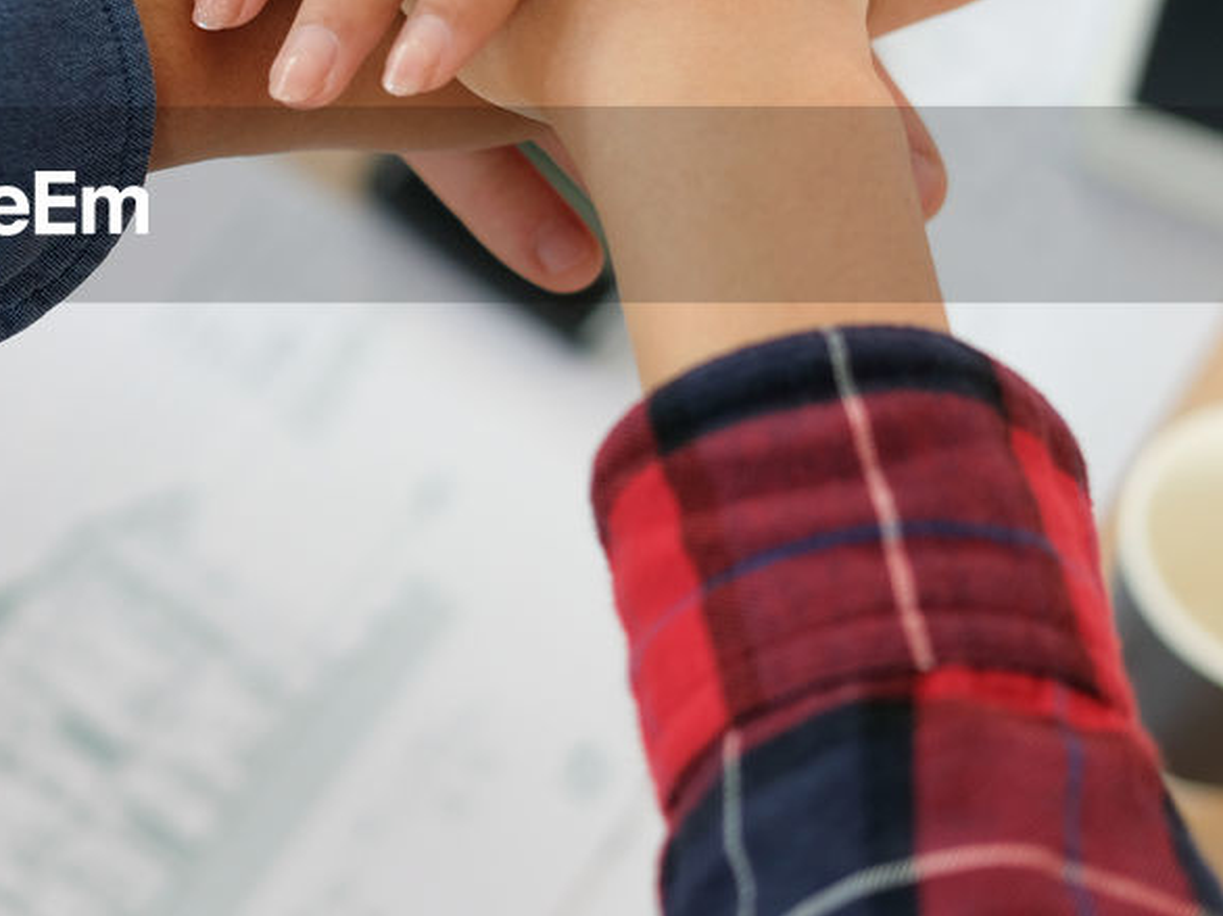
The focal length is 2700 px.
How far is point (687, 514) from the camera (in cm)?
52.1
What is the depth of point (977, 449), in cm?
51.6
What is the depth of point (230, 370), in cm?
78.2
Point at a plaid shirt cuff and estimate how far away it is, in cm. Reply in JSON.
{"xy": [846, 539], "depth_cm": 50.8}
